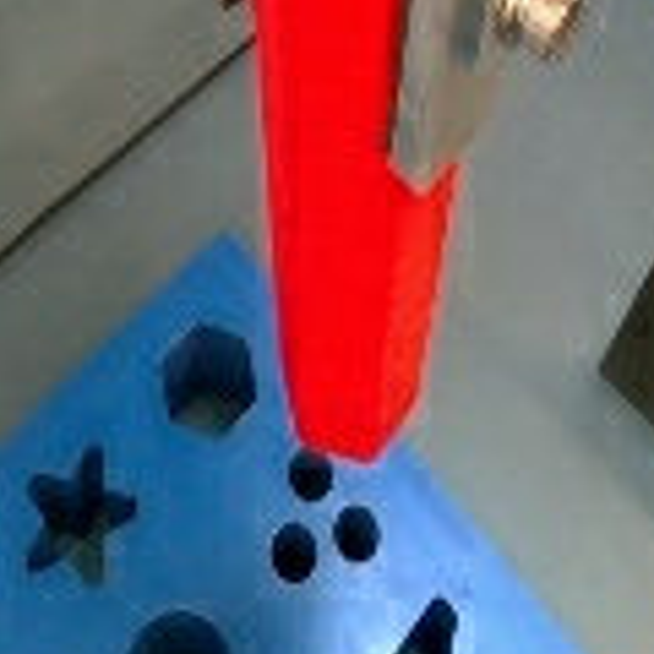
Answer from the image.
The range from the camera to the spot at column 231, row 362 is 15.7 in.
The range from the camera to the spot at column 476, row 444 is 16.8 in.
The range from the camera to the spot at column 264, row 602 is 13.3 in.
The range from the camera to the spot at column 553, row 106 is 20.6 in.
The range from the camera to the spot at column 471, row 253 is 18.6 in.
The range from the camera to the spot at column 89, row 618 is 12.9 in.
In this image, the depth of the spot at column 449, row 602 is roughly 13.6 in.
